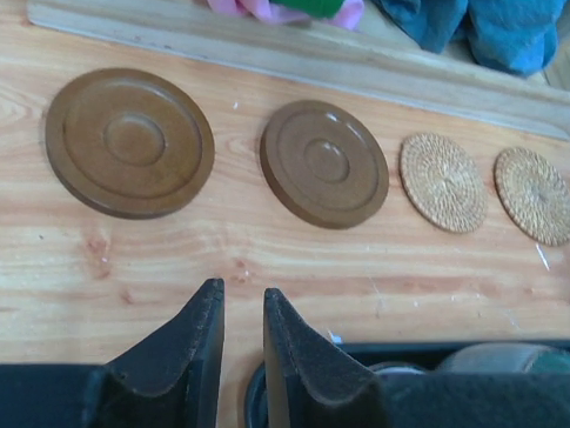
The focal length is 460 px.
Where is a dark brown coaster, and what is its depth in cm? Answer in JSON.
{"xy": [128, 139], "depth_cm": 30.2}
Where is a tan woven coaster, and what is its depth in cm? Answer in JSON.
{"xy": [442, 181], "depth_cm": 40.4}
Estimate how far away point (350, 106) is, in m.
0.402
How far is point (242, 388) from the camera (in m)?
0.278
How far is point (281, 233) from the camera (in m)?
0.328
